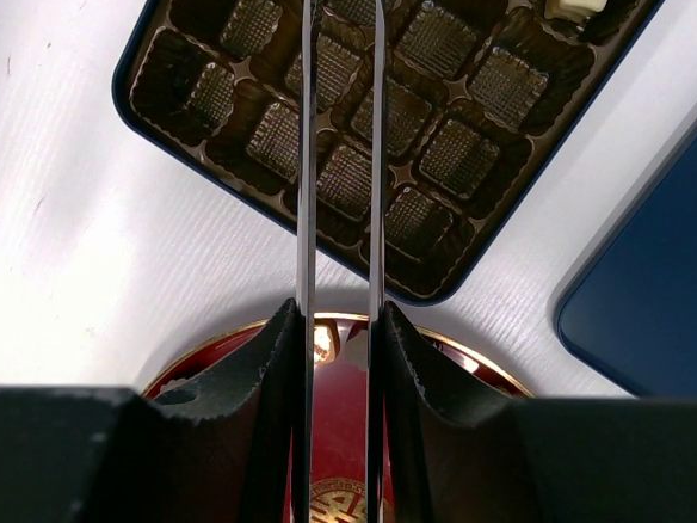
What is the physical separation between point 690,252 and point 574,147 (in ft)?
0.277

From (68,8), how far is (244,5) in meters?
0.105

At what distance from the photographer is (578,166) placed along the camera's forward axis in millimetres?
246

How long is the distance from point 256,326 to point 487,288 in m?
0.132

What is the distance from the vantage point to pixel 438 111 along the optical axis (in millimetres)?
241

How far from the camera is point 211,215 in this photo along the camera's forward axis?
0.274 m

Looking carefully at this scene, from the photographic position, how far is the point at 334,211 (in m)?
0.258

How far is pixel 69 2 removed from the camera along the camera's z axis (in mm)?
259

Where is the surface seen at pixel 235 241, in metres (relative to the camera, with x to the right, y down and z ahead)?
(-0.066, -0.012, 0.276)

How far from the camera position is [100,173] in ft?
0.907

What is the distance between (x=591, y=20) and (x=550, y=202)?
0.290 ft

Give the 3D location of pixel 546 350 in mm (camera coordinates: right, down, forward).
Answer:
(113, 51, 268)

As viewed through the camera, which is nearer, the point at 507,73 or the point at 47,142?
the point at 507,73

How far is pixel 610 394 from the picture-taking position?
0.269 metres

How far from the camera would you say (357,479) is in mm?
293

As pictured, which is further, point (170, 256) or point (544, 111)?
point (170, 256)

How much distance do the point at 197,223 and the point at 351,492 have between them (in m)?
0.192

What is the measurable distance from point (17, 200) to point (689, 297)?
0.396 m

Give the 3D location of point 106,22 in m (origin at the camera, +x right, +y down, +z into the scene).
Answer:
(-0.136, -0.135, 0.258)

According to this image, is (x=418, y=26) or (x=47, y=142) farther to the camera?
(x=47, y=142)

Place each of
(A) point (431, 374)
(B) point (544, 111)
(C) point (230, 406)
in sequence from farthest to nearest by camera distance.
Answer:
1. (B) point (544, 111)
2. (A) point (431, 374)
3. (C) point (230, 406)

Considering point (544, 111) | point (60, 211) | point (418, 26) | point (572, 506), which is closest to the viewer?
point (572, 506)

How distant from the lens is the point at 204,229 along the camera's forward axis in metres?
0.276
